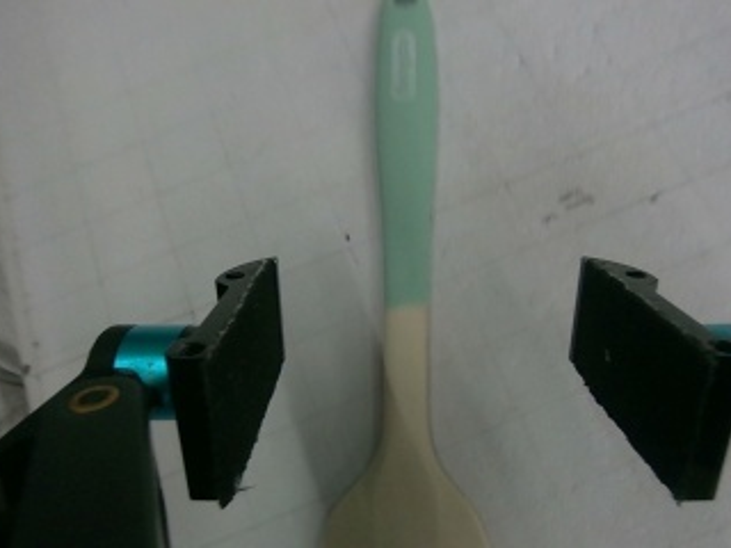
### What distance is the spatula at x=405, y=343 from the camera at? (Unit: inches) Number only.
5.2

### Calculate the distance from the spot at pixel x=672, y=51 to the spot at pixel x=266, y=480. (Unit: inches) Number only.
6.7

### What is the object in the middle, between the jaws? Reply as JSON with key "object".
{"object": "spatula"}

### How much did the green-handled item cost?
Can't tell from the photo.

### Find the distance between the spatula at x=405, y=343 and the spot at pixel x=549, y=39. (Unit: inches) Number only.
4.1

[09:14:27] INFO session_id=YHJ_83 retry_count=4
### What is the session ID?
YHJ_83

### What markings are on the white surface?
It has faint grid lines and a few dark smudges.

